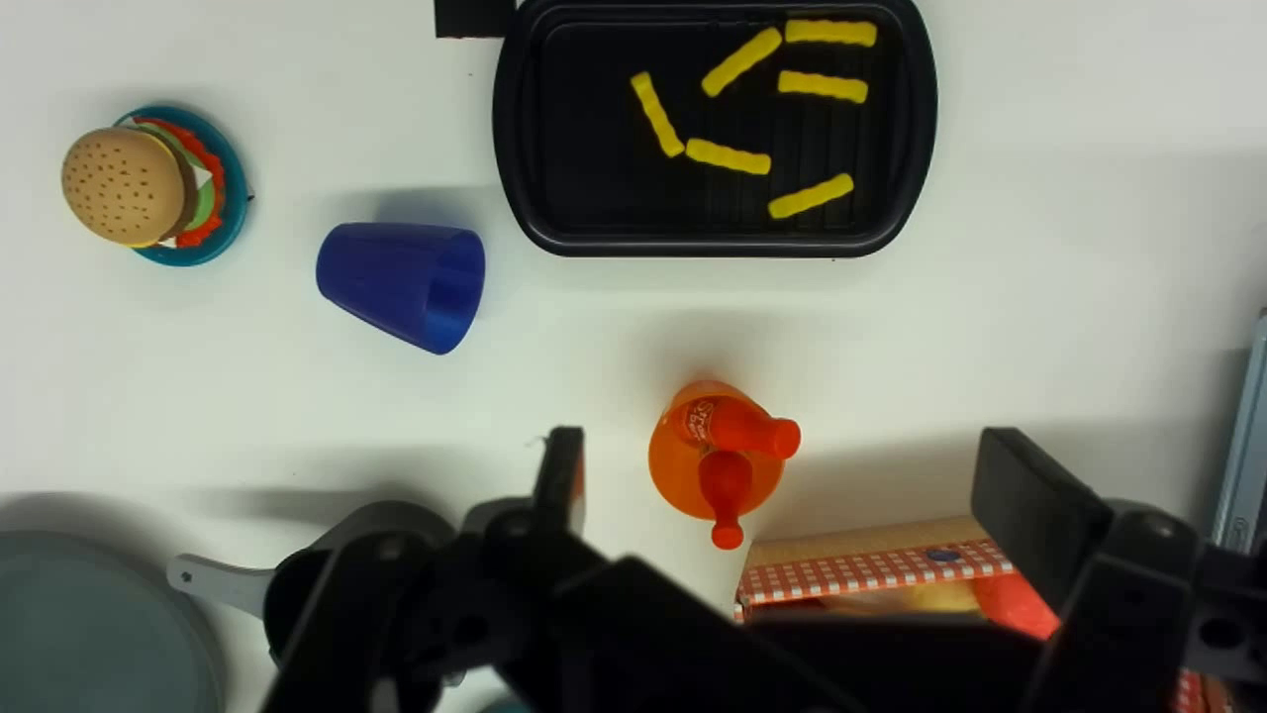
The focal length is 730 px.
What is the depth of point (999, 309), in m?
0.470
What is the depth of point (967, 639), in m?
0.093
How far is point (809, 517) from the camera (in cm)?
50.9
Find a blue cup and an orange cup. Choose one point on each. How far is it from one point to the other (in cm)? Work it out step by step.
Blue cup: at (387, 277), depth ≈ 41.2 cm
Orange cup: at (677, 476), depth ≈ 42.5 cm
Offset in the image plane ≈ 20.1 cm
Depth offset = 42.5 - 41.2 = 1.3 cm
Distance = √(offset in the image plane² + depth offset²) = √(20.1² + 1.3²) = 20.1 cm
